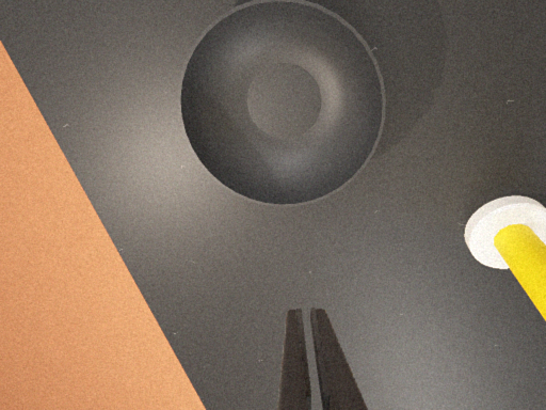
Query: Could you work out the distance between the spot at <190, 248> and the bowl near <282, 101>? Roughly is fine.
Result: The distance is about 24 centimetres.
Query: Identify the one closer to the camera: the spot at <115, 254> or the spot at <437, 28>.
Result: It's the spot at <437, 28>.
Query: Which one is less deep in the scene, the spot at <355, 274> or the spot at <202, 3>?
Result: The spot at <202, 3> is nearer.
Query: What's the z-distance of the bowl near <282, 101> from the camera? Roughly is fine.
Result: I'd estimate 38 centimetres.
Query: How far is the spot at <87, 296> from where the picture was taken? Roughly is fine.
Result: 151 centimetres or so.
Query: Camera-to-spot at <190, 248> range? Roughly is fine.
Result: Its depth is about 50 centimetres.
Query: Depth reading at the spot at <342, 303>? Roughly is fine.
Result: 51 centimetres.
